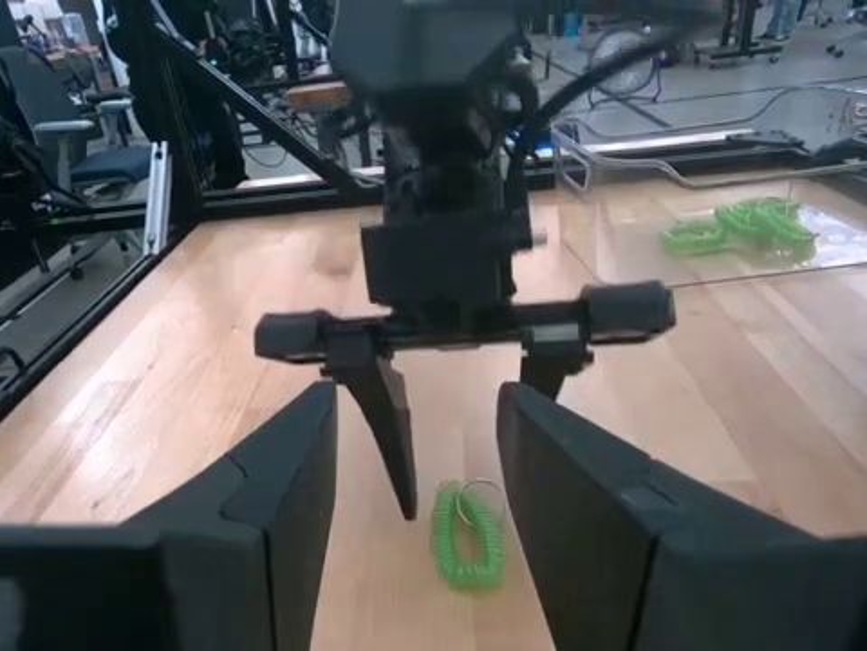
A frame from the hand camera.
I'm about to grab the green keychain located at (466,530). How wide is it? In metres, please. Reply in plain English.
The green keychain located at (466,530): about 0.033 m.
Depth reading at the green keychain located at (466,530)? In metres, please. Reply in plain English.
Approximately 0.282 m.
